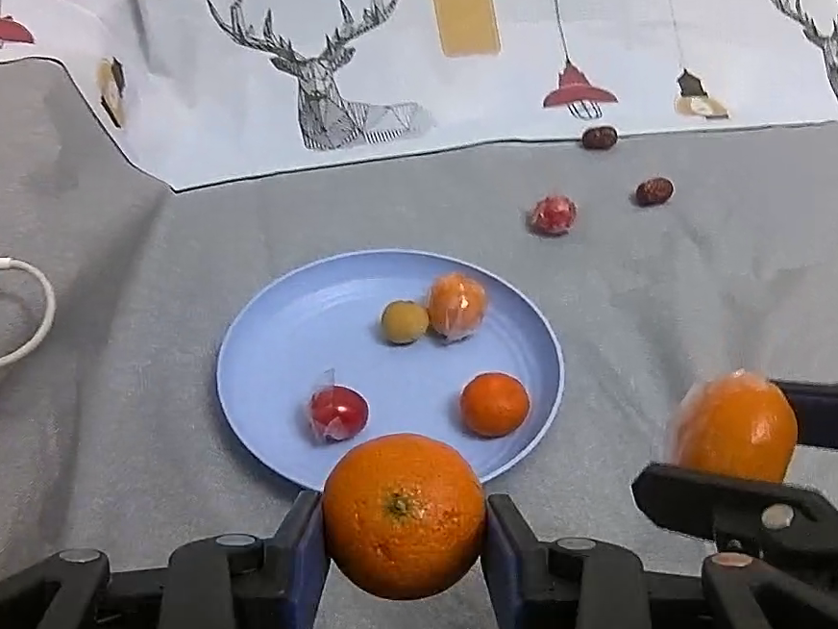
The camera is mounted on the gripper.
Input: If this image were displayed mirrored, would the part of the blue plate @ (276, 360) show up on the right or left half?
Output: right
Input: If the camera had to face away from the blue plate @ (276, 360), which way would it rotate, right or left?
Output: right
